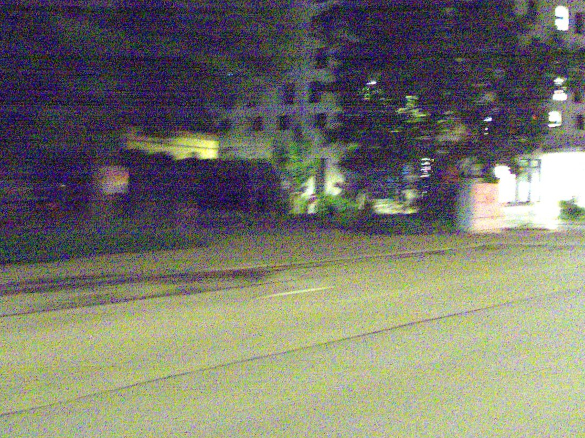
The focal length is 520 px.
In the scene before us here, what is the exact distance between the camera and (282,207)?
80.5ft

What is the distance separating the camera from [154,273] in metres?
8.01

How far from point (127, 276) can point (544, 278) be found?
6.66m

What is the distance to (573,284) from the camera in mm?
8408

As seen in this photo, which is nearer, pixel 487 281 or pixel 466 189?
pixel 487 281

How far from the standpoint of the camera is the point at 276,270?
8.82 metres

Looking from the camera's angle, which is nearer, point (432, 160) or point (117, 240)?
point (117, 240)

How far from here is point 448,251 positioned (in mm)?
11986

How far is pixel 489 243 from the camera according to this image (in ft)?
46.0

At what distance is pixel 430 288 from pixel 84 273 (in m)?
5.05

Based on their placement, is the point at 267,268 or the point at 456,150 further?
the point at 456,150

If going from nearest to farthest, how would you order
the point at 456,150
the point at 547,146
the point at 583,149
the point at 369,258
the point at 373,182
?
the point at 369,258 → the point at 373,182 → the point at 456,150 → the point at 547,146 → the point at 583,149

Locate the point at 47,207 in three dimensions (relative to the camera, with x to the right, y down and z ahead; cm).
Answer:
(-895, -39, 1793)

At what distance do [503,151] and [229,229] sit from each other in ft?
29.0

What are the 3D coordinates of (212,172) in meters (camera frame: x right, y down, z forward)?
(-4.14, -2.28, 26.20)

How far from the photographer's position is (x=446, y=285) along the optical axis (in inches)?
312

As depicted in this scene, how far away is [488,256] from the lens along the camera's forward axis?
37.2ft

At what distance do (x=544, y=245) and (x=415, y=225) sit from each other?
11.1 ft

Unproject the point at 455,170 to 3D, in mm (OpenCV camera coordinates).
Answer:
(5678, -1691, 19125)

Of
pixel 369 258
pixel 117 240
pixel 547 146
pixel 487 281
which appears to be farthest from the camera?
pixel 547 146

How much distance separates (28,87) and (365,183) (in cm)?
970

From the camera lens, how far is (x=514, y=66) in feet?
52.5

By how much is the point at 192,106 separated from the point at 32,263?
6.18 metres
